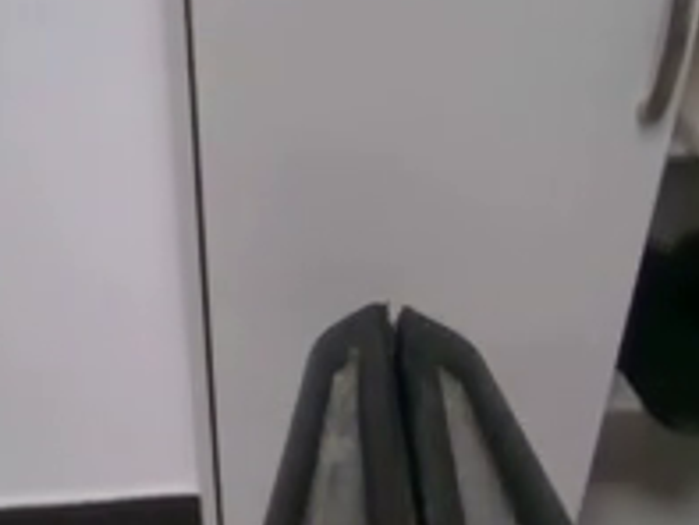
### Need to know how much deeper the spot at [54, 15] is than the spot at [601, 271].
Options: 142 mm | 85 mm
142 mm

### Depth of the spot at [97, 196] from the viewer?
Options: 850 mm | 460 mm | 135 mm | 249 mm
850 mm

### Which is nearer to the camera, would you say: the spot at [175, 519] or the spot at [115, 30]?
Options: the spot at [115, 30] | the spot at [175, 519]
the spot at [115, 30]

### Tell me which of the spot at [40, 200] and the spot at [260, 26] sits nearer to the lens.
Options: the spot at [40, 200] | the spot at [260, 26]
the spot at [260, 26]

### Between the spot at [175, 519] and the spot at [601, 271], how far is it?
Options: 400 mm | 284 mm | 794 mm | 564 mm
564 mm

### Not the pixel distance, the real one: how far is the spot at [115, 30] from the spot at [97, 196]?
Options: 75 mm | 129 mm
129 mm

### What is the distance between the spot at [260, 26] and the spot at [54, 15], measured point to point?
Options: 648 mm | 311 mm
311 mm

